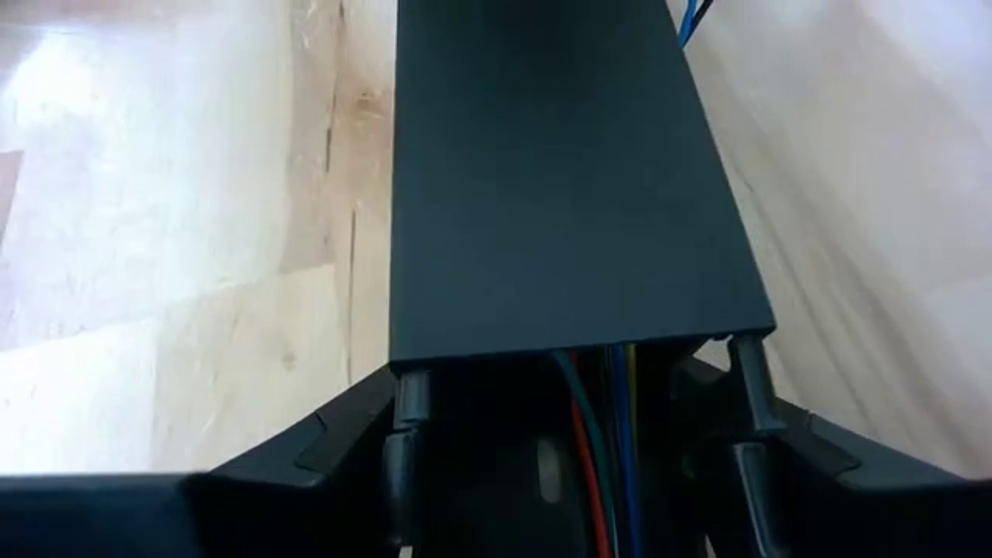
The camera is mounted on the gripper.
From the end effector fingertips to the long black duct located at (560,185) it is 4.5cm.
